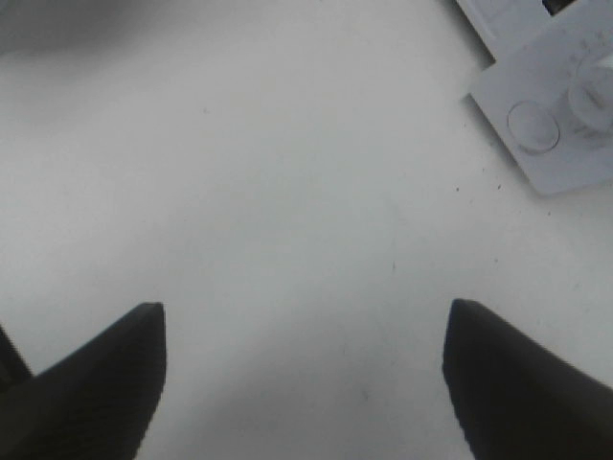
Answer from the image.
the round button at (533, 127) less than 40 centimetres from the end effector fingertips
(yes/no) yes
